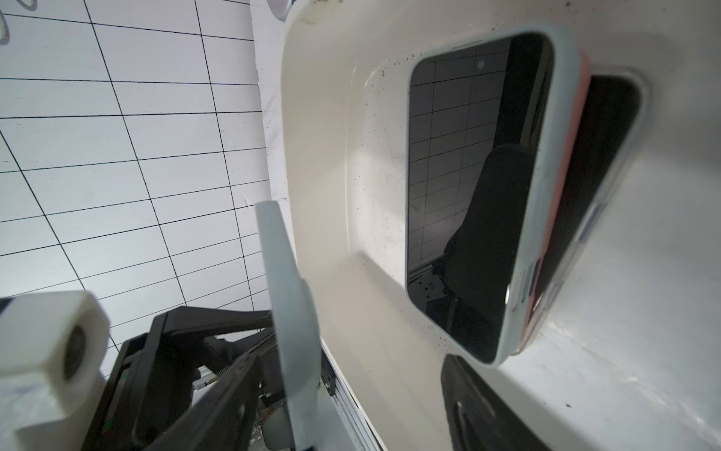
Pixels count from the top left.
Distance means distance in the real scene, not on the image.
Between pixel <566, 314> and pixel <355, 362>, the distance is seventeen centimetres.
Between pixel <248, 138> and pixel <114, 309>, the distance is fifty-one centimetres.
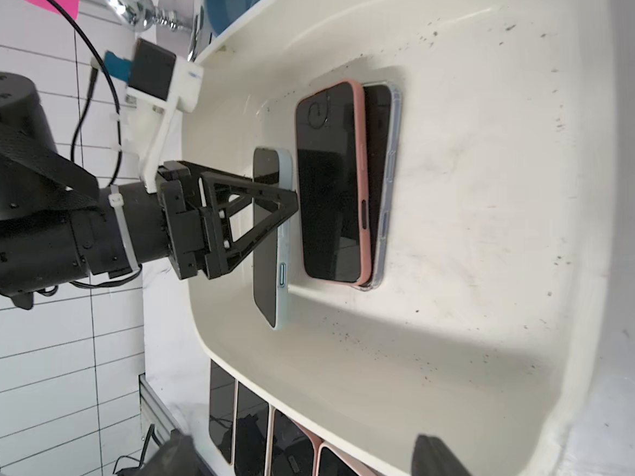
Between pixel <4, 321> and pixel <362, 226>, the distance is seventy-two centimetres.
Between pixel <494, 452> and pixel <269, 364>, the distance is twenty centimetres.
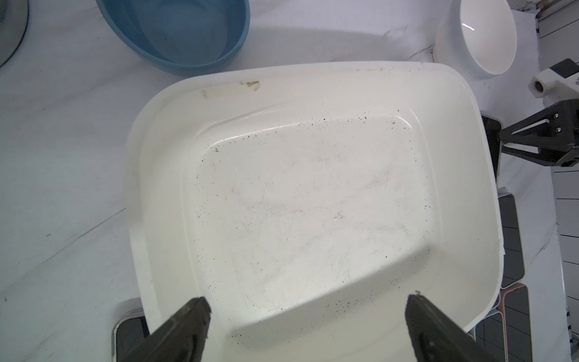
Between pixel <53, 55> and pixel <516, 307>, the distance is seventy centimetres.
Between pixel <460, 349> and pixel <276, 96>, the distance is nineteen centimetres.
